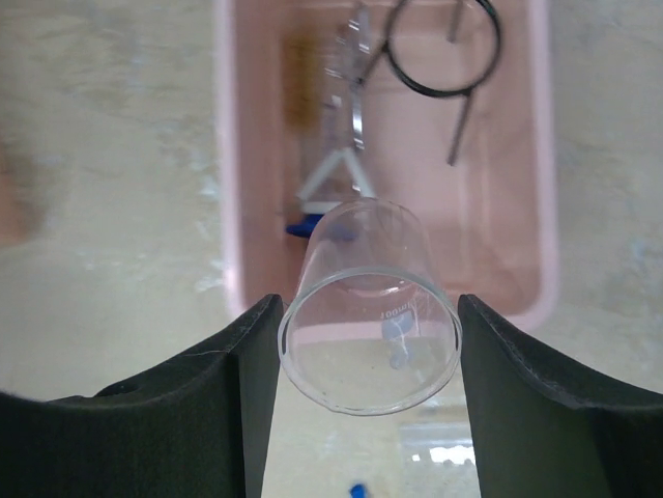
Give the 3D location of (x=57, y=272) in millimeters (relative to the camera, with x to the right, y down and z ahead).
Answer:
(-260, 22, 453)

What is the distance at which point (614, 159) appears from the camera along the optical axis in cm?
41.3

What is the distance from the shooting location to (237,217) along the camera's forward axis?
294mm

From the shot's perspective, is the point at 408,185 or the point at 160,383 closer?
the point at 160,383

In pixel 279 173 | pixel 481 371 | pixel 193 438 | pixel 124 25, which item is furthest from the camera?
pixel 124 25

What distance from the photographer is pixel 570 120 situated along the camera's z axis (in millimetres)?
416

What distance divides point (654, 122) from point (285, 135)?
359mm

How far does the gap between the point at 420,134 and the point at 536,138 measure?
0.517ft

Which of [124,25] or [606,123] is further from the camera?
[124,25]

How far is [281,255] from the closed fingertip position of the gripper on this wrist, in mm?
241

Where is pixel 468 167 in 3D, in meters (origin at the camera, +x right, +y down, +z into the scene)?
(0.131, -0.078, 0.419)

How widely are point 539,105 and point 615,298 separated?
0.24 meters

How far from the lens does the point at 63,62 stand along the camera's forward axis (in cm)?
45.6

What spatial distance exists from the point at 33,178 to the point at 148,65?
0.15 metres

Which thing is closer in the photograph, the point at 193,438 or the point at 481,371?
the point at 193,438

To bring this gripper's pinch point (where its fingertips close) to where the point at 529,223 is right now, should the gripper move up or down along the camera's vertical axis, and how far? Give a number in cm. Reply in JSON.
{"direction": "up", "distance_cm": 3.5}

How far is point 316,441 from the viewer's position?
0.43m

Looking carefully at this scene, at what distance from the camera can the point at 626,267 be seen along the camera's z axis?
41.1cm

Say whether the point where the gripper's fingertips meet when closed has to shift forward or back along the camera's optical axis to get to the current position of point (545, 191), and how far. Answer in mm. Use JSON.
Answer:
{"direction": "forward", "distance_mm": 129}

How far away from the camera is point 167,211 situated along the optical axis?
446mm

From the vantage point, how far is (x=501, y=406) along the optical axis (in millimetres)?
90

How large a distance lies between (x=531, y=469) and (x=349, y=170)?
37.0 cm

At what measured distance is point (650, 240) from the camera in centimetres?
40.9

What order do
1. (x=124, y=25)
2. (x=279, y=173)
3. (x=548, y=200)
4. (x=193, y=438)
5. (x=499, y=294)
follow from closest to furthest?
(x=193, y=438) < (x=548, y=200) < (x=499, y=294) < (x=279, y=173) < (x=124, y=25)

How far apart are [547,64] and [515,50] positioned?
3.3 cm

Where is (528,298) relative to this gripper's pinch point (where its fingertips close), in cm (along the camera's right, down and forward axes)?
(11.9, 1.5, 14.0)

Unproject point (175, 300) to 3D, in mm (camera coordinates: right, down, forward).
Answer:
(-147, 49, 445)
